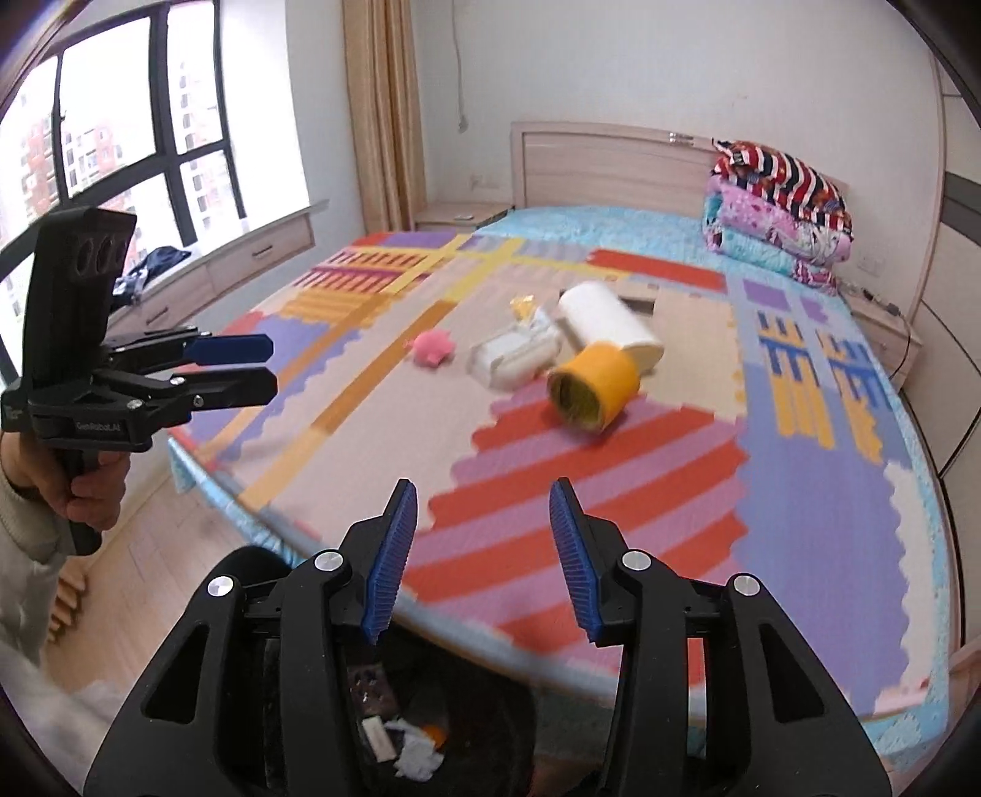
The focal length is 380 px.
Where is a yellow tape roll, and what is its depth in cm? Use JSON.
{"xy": [594, 385], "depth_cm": 21.3}
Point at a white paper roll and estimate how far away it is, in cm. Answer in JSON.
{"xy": [590, 308], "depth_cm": 29.7}
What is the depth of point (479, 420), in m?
0.259
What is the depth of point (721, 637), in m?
0.056
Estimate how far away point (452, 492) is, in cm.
21.7
